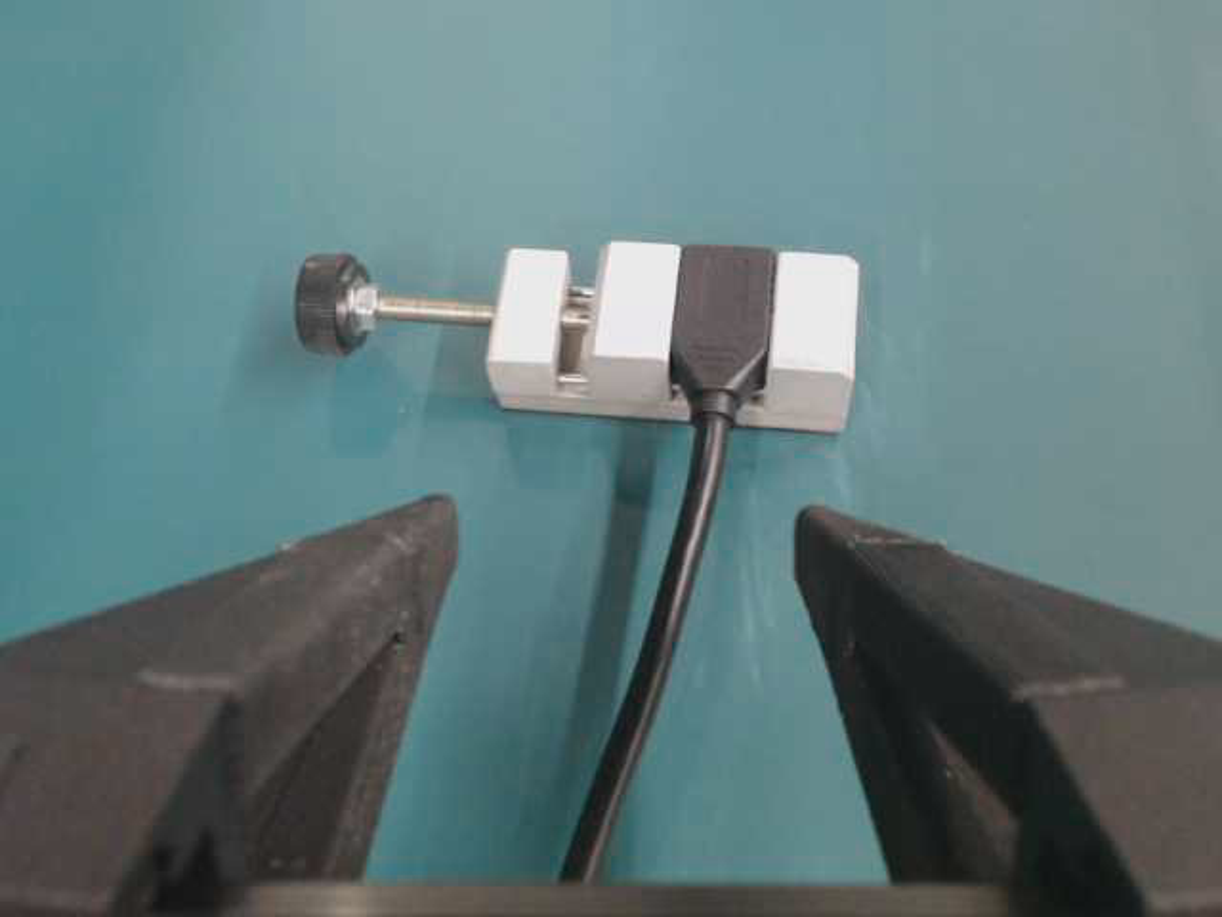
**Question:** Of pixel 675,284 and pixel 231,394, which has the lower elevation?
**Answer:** pixel 231,394

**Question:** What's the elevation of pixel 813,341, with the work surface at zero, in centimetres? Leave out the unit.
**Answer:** 2.2

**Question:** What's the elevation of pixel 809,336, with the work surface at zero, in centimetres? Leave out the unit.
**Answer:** 2.2

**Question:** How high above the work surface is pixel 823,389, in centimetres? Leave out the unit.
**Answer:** 1.7

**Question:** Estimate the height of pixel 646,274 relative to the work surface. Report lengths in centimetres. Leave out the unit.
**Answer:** 2.2

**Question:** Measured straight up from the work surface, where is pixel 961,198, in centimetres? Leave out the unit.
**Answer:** 0.0

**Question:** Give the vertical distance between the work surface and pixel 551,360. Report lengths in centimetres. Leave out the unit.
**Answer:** 1.9

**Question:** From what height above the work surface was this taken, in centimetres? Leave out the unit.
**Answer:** 20.2

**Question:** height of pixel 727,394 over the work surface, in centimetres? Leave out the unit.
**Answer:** 2.0

